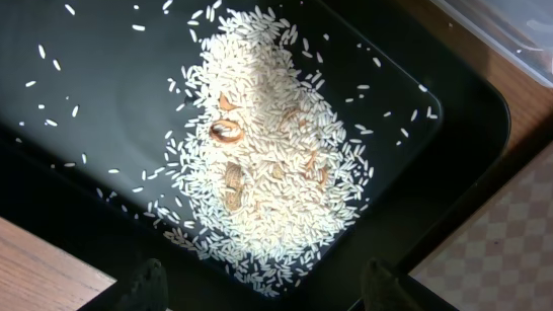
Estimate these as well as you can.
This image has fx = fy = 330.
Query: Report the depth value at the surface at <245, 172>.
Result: 7.5 inches or so.
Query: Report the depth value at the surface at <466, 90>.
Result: 6.4 inches or so.
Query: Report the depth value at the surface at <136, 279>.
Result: 3.0 inches or so.
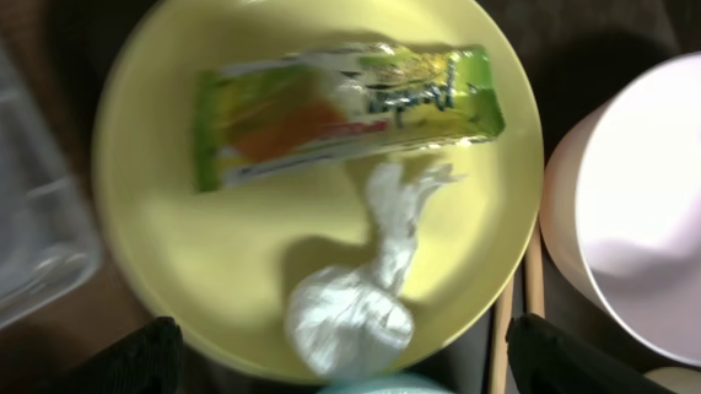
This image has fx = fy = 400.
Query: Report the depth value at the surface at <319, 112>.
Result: 6.9 inches or so.
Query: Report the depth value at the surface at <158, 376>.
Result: 3.3 inches or so.
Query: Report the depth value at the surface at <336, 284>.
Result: 6.3 inches or so.
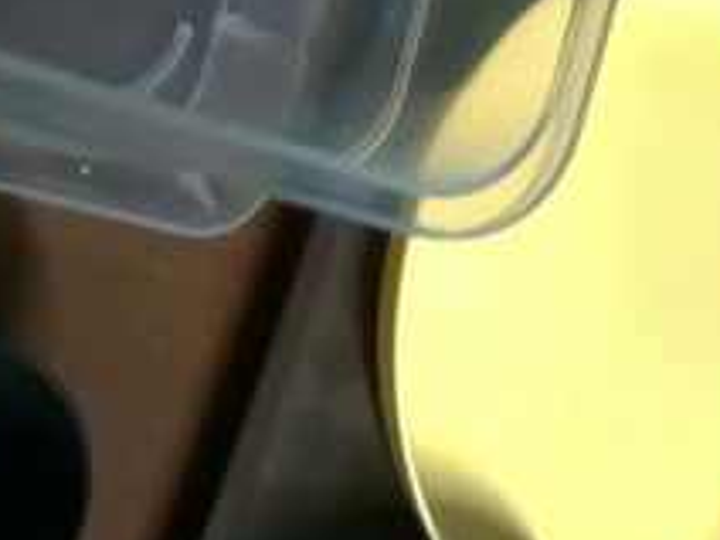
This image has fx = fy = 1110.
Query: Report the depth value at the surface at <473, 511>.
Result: 10.8 inches or so.
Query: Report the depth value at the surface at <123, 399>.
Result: 9.0 inches or so.
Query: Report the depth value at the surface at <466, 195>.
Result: 5.7 inches or so.
